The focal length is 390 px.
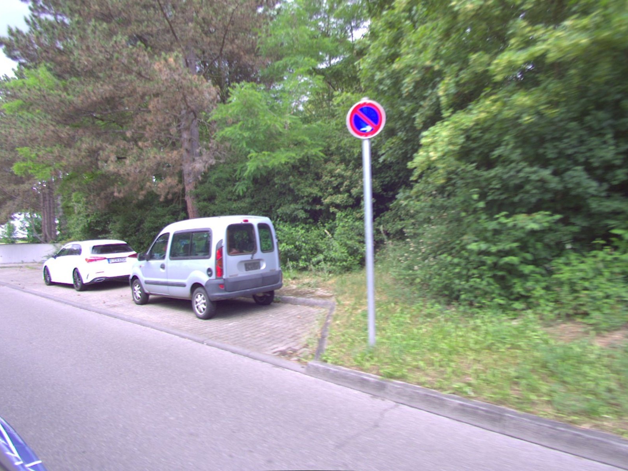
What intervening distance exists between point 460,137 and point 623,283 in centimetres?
230

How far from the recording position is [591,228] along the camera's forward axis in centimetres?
447

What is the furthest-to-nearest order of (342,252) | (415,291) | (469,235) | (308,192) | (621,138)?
(308,192), (342,252), (415,291), (469,235), (621,138)

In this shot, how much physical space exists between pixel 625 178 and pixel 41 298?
1286 centimetres

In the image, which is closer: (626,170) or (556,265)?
(626,170)

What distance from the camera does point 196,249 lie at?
23.8 ft

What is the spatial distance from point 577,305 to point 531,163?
1.68 m

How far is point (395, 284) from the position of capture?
764 cm

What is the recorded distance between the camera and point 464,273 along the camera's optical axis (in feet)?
17.2

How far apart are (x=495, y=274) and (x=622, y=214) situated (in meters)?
1.48

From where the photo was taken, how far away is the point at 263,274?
7.23 meters

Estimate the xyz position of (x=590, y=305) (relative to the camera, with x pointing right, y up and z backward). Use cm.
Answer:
(287, -70, -409)

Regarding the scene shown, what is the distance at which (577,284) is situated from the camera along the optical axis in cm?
423

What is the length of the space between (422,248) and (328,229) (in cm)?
351

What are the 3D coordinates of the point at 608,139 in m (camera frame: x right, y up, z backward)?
(3.07, 0.97, -4.10)

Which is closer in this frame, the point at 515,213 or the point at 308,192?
the point at 515,213

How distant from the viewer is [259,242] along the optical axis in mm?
7224

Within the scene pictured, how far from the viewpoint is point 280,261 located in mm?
7652

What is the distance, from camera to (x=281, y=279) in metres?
7.65

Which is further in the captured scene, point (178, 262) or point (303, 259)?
point (303, 259)

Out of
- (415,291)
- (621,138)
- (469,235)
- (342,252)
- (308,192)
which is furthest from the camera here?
(308,192)

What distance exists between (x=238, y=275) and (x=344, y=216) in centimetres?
401

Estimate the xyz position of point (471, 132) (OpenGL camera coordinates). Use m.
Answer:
(2.00, 1.26, -4.97)
